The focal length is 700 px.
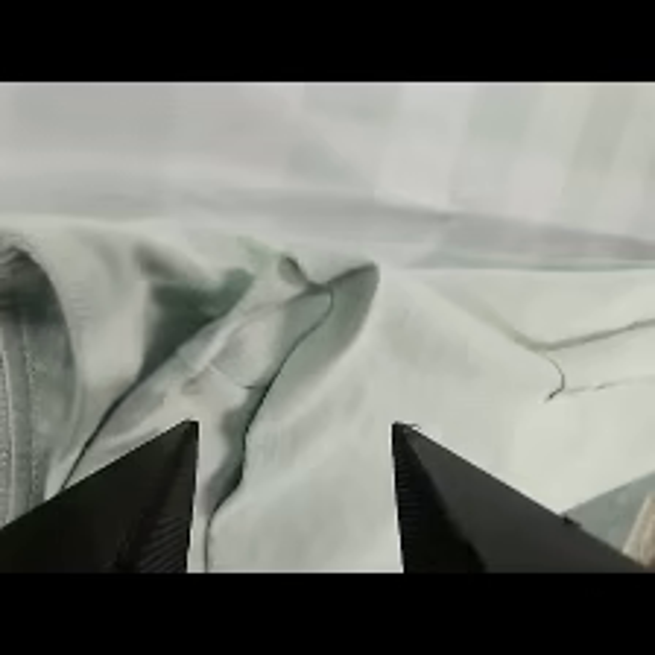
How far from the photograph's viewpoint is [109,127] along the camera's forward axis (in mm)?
167

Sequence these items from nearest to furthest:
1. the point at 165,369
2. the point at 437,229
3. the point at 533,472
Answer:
the point at 165,369 → the point at 437,229 → the point at 533,472

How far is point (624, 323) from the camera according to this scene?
42.1 cm

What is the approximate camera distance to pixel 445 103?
0.24 metres

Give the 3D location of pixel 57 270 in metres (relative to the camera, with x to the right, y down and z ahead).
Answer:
(-0.057, -0.016, 0.163)

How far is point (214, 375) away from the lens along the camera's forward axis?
8.64 inches

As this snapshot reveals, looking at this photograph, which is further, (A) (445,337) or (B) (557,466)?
(B) (557,466)

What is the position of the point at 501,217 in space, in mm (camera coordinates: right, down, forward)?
(81, -50, 291)

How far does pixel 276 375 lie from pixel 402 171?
82mm

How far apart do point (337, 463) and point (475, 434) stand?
94 millimetres

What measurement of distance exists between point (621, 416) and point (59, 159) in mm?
429

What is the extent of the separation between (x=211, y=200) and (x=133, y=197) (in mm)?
24

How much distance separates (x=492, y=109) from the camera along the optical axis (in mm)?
259

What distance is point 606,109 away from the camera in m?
0.31

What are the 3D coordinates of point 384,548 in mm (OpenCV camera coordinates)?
(38, 101, 337)

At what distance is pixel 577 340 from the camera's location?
387mm

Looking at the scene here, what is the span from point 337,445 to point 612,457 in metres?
0.31

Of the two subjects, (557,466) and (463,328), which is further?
(557,466)

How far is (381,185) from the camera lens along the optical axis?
238mm

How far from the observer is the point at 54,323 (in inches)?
6.65

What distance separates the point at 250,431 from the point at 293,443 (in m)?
0.02

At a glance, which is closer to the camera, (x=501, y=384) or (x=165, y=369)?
(x=165, y=369)

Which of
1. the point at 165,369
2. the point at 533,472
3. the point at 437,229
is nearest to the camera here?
the point at 165,369
